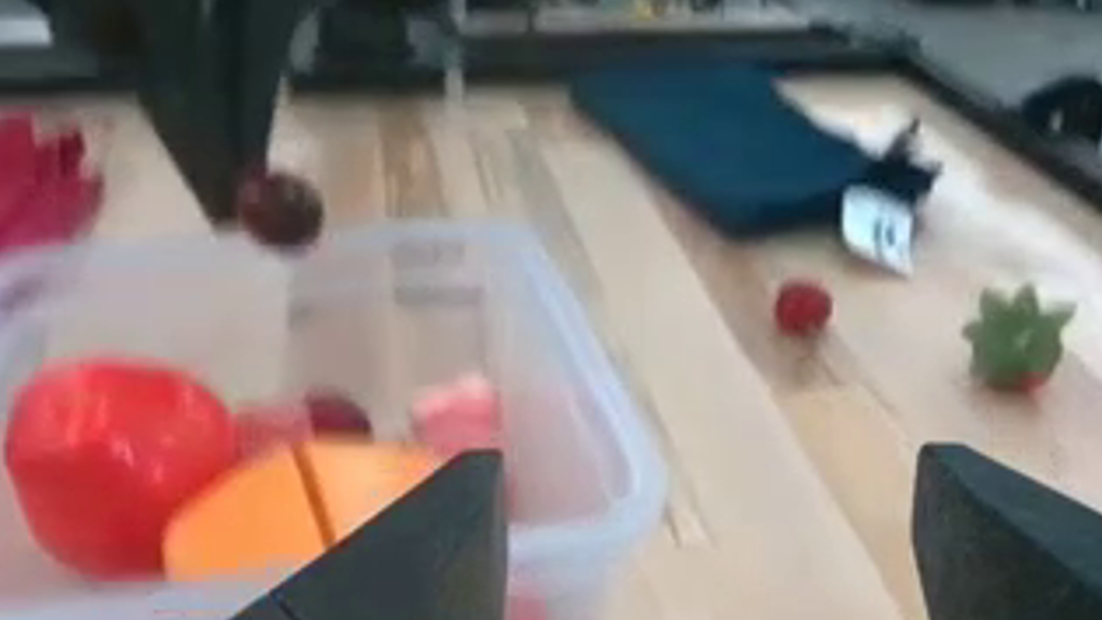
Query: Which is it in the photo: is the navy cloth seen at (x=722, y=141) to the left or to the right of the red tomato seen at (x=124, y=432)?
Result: right
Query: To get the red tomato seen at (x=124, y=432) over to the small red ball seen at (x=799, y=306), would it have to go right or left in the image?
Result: right
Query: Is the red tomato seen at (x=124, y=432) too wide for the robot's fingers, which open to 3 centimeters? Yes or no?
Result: Yes.
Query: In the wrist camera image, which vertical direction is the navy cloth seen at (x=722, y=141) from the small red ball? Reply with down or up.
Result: up
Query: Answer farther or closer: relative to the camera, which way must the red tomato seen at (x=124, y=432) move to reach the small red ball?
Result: farther
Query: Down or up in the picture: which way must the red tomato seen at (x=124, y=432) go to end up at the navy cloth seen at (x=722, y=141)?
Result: up
